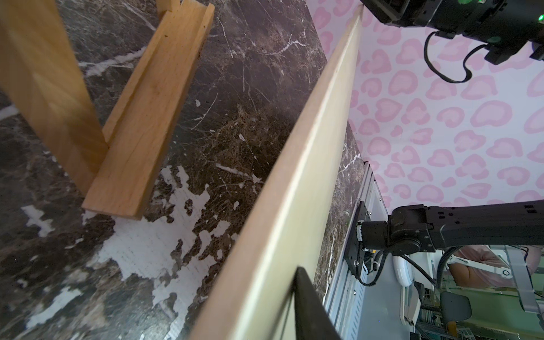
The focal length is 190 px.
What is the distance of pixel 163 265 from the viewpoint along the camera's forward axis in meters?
0.16

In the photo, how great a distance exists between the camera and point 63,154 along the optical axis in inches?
3.43

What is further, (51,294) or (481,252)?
(481,252)

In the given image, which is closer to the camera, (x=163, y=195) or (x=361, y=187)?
(x=163, y=195)

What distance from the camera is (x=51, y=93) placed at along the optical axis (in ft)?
0.21

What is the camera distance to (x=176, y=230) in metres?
0.18

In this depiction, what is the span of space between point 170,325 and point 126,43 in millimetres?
237

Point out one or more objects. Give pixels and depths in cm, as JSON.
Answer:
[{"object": "bare wooden easel", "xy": [147, 118], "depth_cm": 12.7}]

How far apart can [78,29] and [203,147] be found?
0.13 meters

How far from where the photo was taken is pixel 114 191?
0.11 meters

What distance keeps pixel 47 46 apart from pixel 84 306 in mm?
149

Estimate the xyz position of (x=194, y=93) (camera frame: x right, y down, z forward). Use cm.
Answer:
(-8.1, -8.0, 21.7)

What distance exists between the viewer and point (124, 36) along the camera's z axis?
17.5cm

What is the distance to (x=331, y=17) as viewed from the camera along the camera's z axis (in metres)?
0.58

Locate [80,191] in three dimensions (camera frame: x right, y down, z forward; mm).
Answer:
(-130, 15, 134)

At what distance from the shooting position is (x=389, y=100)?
599mm

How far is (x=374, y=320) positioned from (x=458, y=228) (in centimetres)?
28.4

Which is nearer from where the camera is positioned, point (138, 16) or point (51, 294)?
point (51, 294)
